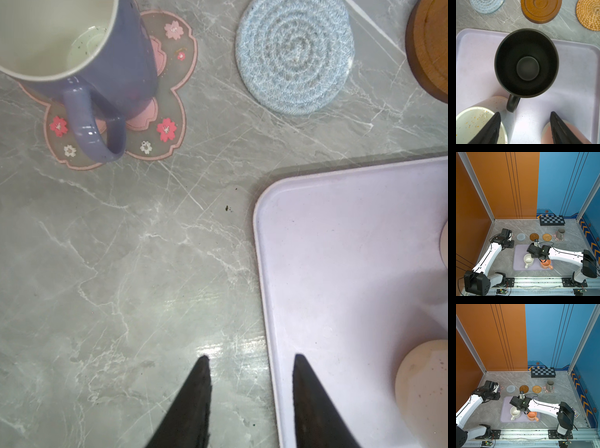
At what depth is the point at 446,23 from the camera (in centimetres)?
20.7

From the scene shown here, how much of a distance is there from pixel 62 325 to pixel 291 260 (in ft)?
0.69

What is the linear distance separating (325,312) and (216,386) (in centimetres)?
11.8

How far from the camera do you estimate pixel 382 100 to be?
8.72 inches

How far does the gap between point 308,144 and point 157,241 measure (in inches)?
6.23

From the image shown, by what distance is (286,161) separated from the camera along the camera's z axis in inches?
9.04

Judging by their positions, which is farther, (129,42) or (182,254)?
(182,254)

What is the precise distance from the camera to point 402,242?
0.729ft

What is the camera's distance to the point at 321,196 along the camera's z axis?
22.5 centimetres

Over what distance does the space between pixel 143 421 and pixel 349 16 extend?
15.36 inches

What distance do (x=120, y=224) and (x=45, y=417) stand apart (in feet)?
0.58

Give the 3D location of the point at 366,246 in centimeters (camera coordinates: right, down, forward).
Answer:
(13.1, 1.9, 22.4)

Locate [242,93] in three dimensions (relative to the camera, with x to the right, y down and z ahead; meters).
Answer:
(0.018, -0.109, 0.230)

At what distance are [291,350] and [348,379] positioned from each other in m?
0.06

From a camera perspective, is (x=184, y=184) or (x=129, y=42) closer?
(x=129, y=42)

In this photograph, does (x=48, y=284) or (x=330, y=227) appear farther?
(x=48, y=284)

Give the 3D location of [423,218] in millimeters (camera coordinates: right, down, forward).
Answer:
(184, -5, 220)

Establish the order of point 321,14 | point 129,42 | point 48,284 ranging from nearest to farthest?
point 129,42 → point 321,14 → point 48,284

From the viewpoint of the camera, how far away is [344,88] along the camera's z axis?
22.4cm

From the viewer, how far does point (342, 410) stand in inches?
9.10

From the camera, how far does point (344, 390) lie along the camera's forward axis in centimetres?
23.0

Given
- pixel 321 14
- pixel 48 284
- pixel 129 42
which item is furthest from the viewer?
pixel 48 284

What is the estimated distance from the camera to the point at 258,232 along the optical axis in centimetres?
22.2
